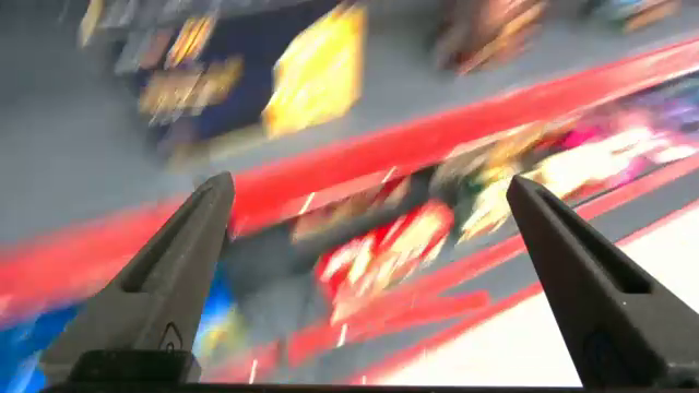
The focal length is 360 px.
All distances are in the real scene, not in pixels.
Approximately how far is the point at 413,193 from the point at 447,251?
15.1 cm

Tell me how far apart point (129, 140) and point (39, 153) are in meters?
0.066

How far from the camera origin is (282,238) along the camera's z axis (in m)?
0.719

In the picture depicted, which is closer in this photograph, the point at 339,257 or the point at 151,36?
the point at 151,36

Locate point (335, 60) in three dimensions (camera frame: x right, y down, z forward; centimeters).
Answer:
(-0.9, -10.5, 28.1)

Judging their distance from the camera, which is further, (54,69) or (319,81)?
(54,69)

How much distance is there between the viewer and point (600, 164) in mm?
734

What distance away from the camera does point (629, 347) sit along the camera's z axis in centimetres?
6.7

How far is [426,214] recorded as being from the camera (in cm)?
66.0

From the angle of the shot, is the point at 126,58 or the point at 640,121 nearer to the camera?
the point at 126,58

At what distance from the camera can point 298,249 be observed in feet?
2.319

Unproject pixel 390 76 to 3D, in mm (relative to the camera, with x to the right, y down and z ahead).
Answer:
(42, -116, 357)

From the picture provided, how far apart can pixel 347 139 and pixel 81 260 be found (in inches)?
8.55

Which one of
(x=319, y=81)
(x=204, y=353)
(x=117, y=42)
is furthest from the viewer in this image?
(x=204, y=353)

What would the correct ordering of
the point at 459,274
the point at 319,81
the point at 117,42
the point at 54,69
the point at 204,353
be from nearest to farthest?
the point at 117,42 < the point at 319,81 < the point at 54,69 < the point at 204,353 < the point at 459,274

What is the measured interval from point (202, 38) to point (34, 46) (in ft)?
0.939

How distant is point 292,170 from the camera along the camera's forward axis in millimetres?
298

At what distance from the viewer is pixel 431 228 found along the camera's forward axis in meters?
0.643

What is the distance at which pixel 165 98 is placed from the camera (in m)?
0.245

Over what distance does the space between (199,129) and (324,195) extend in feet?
0.377

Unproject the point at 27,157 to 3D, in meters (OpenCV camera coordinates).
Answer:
(-0.254, -0.029, 0.284)

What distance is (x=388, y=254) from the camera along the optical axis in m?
0.603

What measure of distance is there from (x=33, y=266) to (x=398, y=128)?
288 millimetres
